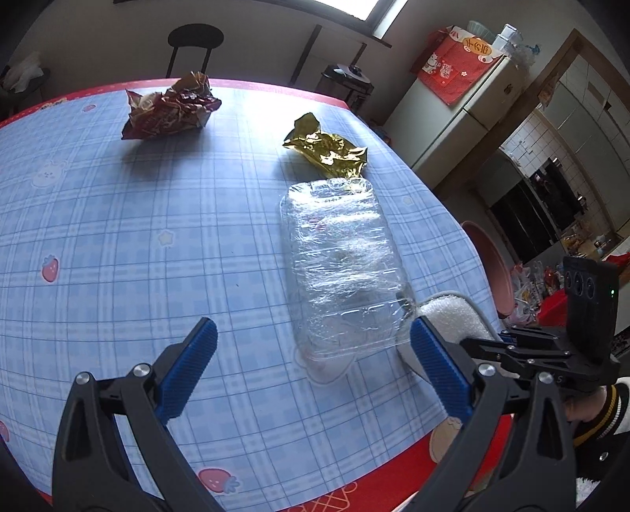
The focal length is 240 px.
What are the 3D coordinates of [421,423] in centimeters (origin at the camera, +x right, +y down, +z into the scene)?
(11.1, 17.9, 18.9)

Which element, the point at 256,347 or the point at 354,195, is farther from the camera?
the point at 354,195

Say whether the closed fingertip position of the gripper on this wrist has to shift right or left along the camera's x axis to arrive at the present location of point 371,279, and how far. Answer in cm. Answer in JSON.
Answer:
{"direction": "right", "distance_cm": 4.9}

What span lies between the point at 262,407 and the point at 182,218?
0.18 metres

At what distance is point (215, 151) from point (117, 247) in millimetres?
168

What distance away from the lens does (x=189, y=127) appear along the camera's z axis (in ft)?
0.83

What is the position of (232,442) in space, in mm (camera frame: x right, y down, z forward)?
(-61, 140, 130)

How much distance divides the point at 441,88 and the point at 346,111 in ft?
3.94

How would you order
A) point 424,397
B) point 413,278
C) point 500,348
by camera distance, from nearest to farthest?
point 500,348 < point 424,397 < point 413,278

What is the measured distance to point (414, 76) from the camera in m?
1.34

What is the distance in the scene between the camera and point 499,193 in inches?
95.39

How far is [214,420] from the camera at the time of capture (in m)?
0.14

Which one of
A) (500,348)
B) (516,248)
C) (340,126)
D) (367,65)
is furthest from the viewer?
(516,248)

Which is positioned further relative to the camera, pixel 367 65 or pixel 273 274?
pixel 367 65

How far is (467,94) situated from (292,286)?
1.55m

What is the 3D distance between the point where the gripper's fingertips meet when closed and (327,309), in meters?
0.07

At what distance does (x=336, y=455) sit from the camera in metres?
0.15

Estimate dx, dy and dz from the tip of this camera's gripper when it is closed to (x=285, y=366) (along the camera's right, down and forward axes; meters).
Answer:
(-0.024, 0.056, 0.049)

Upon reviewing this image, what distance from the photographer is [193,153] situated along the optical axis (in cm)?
25.1

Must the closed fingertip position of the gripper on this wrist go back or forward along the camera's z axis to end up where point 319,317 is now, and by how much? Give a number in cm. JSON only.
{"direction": "forward", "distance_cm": 6.3}

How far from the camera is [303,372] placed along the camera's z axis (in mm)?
182

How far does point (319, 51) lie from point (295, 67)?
0.17m

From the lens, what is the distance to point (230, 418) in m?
0.14

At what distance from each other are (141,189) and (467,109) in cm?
158.3

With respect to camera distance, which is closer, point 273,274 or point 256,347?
point 256,347

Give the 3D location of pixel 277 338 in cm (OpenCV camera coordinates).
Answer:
(-3.1, 7.0, 18.9)

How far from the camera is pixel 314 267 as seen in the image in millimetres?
211
